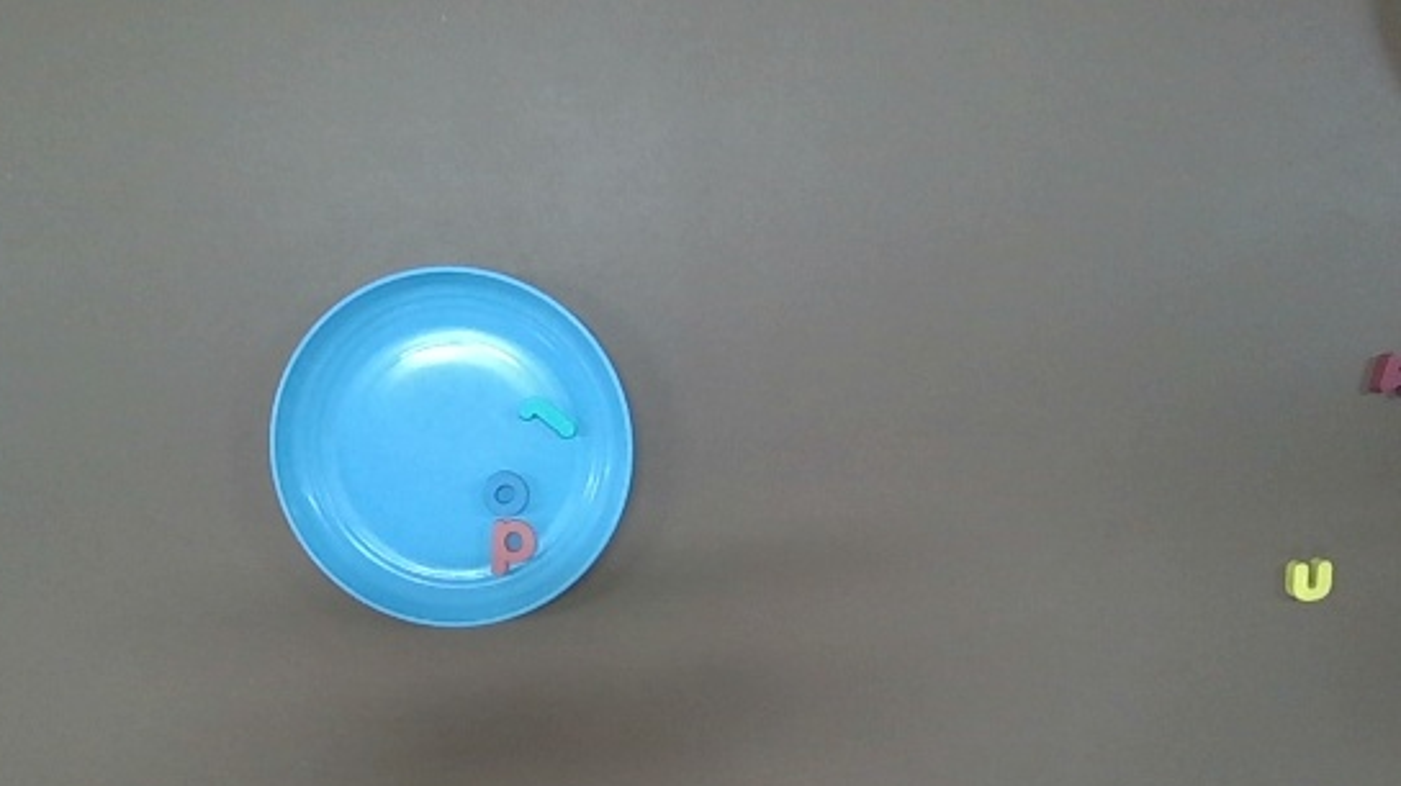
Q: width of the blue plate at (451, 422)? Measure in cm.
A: 19.6cm
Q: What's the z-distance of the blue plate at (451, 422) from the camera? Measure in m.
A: 0.561m
